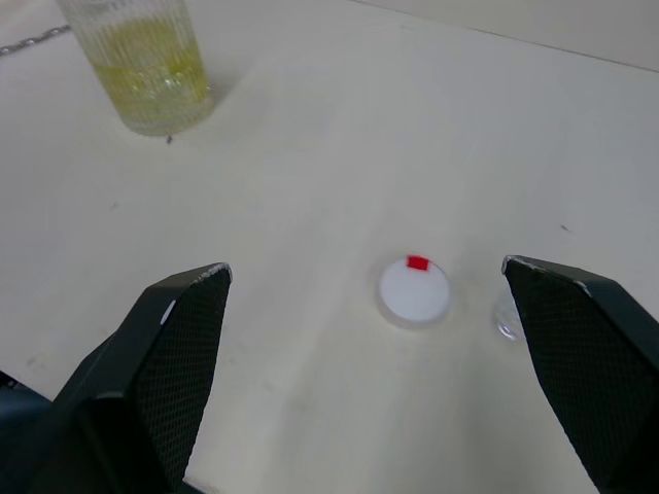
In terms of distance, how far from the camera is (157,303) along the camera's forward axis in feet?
0.23

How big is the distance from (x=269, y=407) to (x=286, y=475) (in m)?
0.03

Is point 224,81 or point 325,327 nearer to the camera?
point 325,327

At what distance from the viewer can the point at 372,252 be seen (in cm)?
22.9

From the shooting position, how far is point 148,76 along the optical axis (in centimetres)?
24.9

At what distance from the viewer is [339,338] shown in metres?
0.20

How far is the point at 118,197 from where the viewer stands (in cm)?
25.4

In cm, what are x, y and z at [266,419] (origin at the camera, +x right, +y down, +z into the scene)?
(-2.7, 7.8, 18.1)

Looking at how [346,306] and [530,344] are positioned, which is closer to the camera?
[530,344]

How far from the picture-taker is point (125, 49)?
23.5 centimetres

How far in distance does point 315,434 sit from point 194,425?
0.12m

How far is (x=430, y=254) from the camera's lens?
227 millimetres

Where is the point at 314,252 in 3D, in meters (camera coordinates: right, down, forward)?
(-0.007, 0.005, 0.229)

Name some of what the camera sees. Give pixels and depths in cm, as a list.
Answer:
- cap (415, 291): 20.7 cm

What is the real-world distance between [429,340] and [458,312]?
2.2 centimetres

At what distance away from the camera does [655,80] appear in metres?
0.32

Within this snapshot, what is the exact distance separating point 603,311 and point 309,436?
14.2 cm

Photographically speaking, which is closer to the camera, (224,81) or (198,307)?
(198,307)
